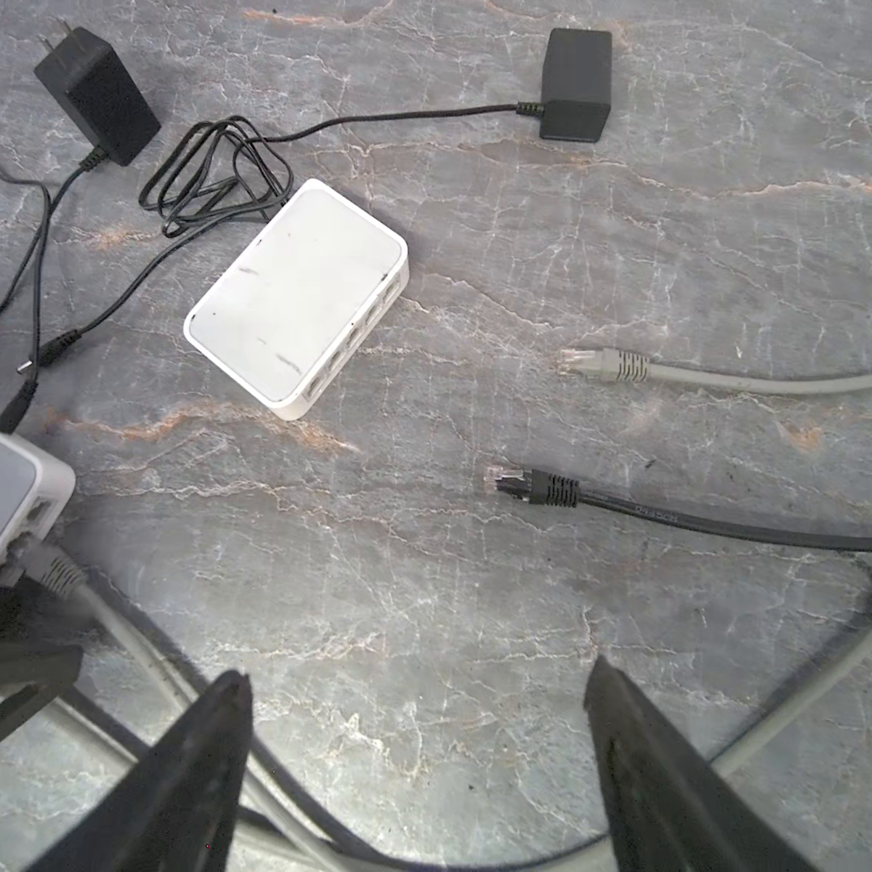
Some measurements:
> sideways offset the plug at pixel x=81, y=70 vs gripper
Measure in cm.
Left by 16.9 cm.
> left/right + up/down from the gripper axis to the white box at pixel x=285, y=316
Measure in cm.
Left by 6.4 cm / up by 2.2 cm.
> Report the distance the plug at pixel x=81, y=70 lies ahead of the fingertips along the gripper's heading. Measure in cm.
23.5 cm.
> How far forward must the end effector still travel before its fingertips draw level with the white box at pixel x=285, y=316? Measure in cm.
17.4 cm.
